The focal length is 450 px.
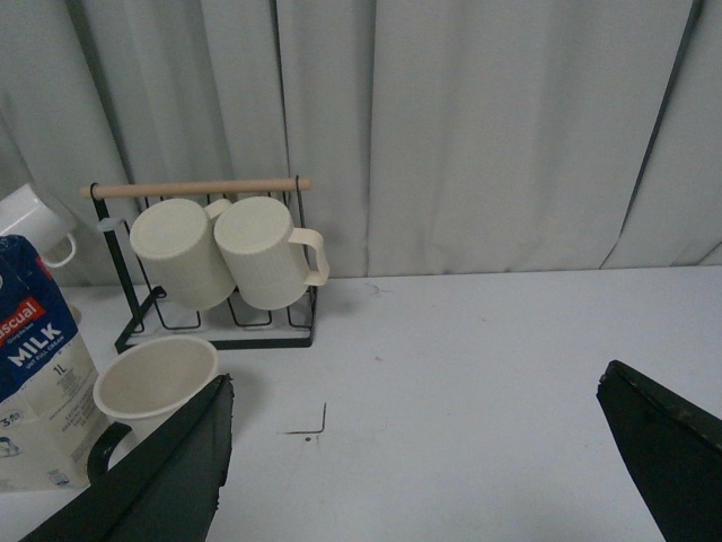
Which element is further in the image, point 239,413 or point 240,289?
point 240,289

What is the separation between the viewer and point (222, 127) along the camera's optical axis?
50.1cm

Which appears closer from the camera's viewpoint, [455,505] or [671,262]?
[455,505]

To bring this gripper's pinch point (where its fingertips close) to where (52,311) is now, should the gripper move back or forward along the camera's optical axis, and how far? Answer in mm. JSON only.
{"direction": "forward", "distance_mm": 213}

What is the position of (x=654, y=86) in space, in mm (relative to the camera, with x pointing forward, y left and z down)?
(476, -314, -204)

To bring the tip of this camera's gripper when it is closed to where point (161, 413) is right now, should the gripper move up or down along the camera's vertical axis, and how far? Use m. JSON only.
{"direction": "down", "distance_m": 0.074}

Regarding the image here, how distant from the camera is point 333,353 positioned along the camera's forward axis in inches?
19.69

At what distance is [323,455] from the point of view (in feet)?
1.270

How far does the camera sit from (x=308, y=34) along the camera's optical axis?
445 millimetres

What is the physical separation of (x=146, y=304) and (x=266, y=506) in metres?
0.318

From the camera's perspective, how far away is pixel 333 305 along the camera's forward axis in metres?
0.581

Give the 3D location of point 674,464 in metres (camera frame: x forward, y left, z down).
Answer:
(0.079, -0.055, 0.033)

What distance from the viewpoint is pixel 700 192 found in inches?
21.80

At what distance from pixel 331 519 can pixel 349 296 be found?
12.00 inches

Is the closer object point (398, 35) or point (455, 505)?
point (455, 505)

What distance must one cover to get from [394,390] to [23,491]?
0.328m

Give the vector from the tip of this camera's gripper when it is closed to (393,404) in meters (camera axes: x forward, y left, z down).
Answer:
(0.334, -0.023, 0.101)

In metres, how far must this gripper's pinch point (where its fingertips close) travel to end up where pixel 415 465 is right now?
0.310

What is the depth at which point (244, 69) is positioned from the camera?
45.6 centimetres

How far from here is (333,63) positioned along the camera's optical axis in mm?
464

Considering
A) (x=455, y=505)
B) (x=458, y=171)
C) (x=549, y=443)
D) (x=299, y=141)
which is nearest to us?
(x=455, y=505)

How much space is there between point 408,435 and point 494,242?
0.309m

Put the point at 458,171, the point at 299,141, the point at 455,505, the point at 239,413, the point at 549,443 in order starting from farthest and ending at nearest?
the point at 458,171, the point at 299,141, the point at 239,413, the point at 549,443, the point at 455,505

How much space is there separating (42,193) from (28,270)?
260 millimetres

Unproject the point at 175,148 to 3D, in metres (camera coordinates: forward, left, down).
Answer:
(0.499, 0.208, -0.143)

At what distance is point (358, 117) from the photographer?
0.499 m

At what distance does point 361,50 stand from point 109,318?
1.458ft
